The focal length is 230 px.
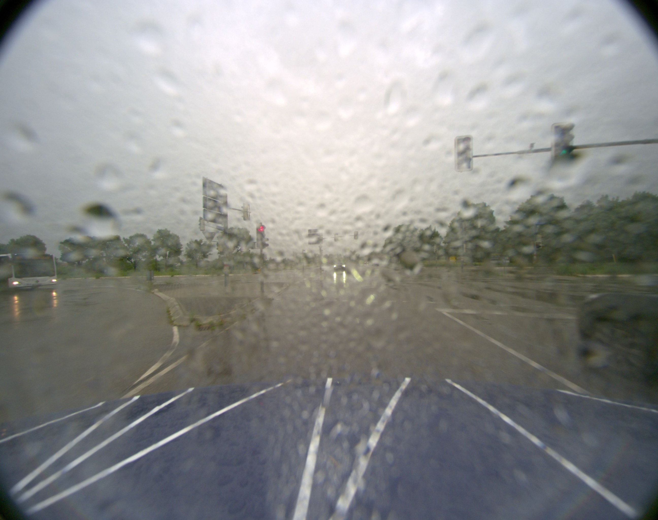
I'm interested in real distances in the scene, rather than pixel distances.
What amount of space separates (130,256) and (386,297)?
208ft

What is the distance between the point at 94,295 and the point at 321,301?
14416 millimetres

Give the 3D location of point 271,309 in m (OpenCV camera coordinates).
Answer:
(-2.07, 1.65, 8.08)

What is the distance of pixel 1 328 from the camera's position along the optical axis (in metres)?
6.71

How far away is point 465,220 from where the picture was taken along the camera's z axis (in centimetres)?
4351

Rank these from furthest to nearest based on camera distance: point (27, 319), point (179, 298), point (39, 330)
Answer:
point (179, 298), point (27, 319), point (39, 330)

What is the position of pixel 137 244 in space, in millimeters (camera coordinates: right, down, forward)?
(-43507, -4013, 52098)

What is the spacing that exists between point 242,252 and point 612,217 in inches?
2656

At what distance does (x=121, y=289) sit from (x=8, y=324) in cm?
1105

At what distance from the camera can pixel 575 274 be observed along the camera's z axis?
17994mm

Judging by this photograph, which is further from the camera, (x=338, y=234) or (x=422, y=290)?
(x=338, y=234)

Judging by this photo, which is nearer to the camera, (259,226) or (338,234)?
(259,226)

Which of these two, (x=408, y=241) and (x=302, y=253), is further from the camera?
(x=408, y=241)

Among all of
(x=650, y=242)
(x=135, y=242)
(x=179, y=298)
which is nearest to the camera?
(x=179, y=298)

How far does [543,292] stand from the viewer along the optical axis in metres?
10.9

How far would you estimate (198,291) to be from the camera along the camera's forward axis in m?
13.7

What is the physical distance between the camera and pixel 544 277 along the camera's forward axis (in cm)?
1819

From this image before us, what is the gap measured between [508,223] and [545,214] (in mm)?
5948

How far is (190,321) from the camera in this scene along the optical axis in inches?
229

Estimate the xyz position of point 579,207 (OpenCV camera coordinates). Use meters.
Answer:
(51.40, -11.33, 47.72)

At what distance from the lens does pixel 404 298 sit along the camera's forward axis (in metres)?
9.42

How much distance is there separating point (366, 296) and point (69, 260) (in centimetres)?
8132

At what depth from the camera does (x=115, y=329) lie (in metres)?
6.23
